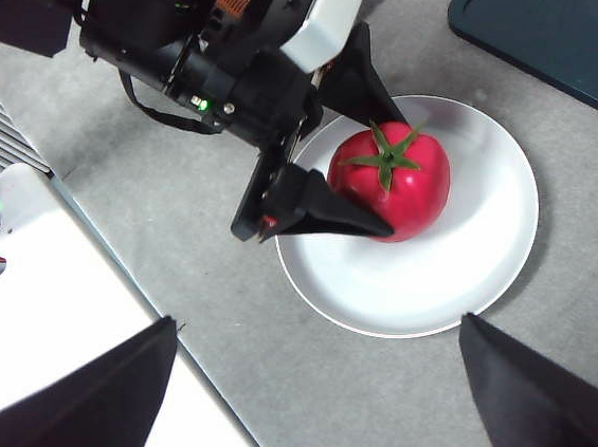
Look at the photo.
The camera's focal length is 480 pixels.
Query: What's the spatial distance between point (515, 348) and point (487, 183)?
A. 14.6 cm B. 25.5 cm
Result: B
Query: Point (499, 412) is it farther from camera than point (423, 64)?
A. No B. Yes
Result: A
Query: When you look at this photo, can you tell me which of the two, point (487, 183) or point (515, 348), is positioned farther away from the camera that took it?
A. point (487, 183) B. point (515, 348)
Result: A
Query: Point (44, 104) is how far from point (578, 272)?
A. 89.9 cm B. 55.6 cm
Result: B
